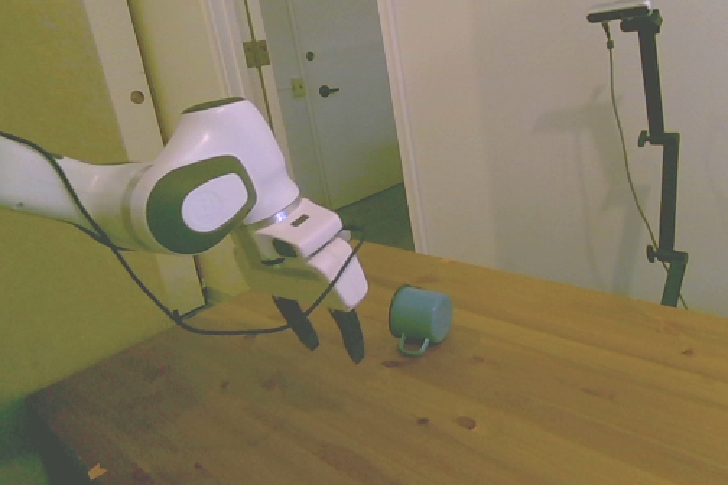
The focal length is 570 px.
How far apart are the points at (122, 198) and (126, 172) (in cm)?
3.9
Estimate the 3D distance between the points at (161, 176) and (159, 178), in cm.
0.2
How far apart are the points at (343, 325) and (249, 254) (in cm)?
13.6
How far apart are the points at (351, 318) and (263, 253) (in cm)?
13.3
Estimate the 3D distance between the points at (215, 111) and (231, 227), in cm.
11.9
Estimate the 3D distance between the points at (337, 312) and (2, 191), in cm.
34.4
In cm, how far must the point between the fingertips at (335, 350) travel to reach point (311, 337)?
4.3
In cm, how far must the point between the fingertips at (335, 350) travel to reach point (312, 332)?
4.4
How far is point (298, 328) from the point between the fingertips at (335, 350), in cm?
5.7
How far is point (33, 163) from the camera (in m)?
0.530
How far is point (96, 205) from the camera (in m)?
0.576
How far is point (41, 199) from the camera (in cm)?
53.6
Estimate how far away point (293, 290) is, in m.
0.679
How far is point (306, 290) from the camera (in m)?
0.661
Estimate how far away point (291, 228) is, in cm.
61.5
